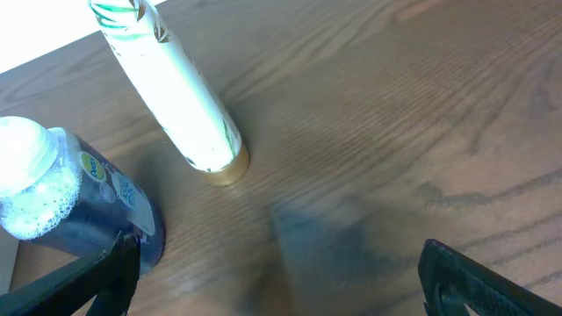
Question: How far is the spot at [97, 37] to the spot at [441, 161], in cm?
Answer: 56 centimetres

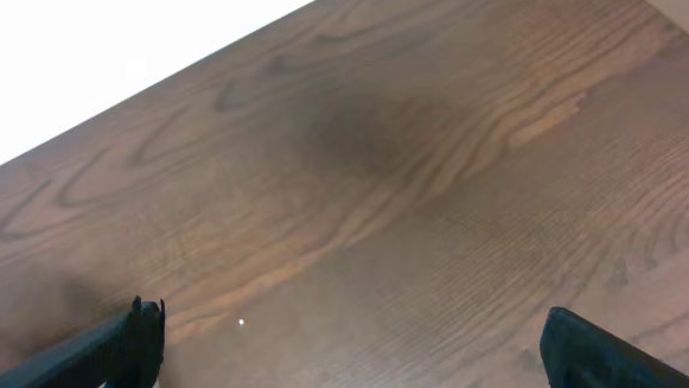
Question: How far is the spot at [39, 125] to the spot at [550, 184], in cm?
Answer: 66 centimetres

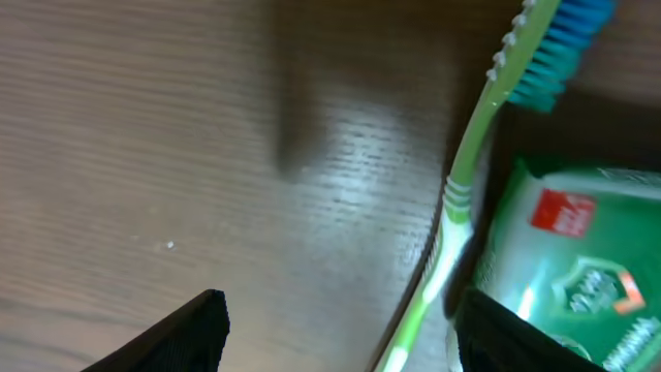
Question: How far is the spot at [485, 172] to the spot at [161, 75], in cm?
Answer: 11 centimetres

